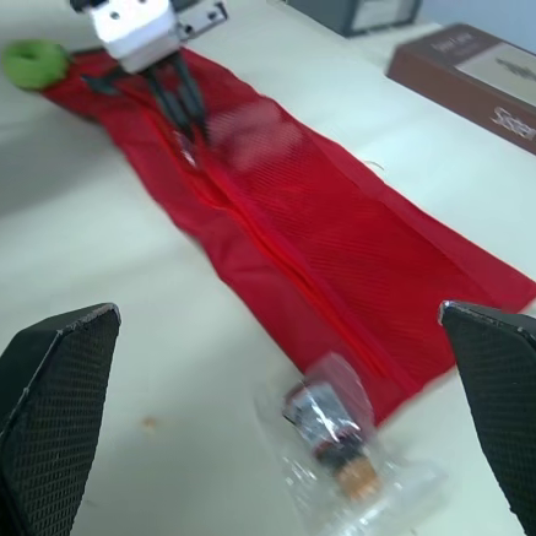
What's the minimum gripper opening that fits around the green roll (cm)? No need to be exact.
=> 6
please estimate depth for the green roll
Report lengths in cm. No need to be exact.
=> 45
